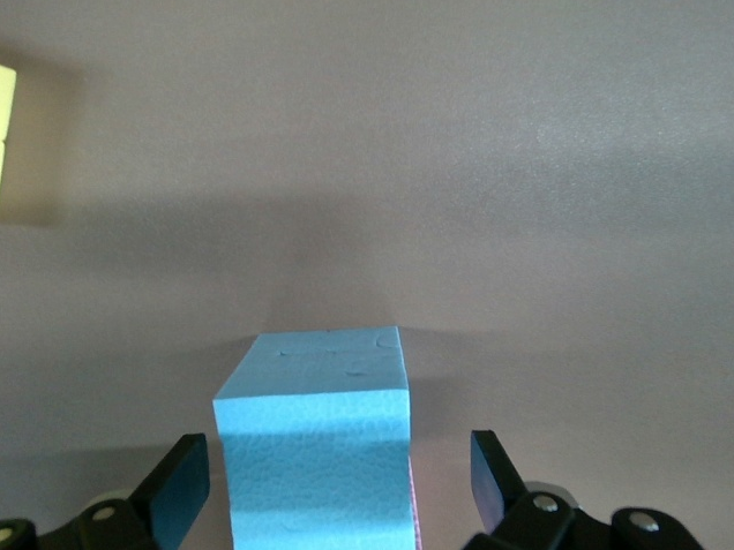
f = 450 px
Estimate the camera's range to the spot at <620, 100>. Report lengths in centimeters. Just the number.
17.3
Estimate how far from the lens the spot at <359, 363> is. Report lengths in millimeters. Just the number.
151
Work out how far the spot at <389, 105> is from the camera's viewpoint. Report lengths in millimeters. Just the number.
175
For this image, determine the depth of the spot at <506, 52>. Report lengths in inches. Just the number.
6.7
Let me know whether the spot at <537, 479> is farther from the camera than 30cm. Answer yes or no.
No.
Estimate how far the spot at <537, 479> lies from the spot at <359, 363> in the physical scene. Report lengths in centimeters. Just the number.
11.6
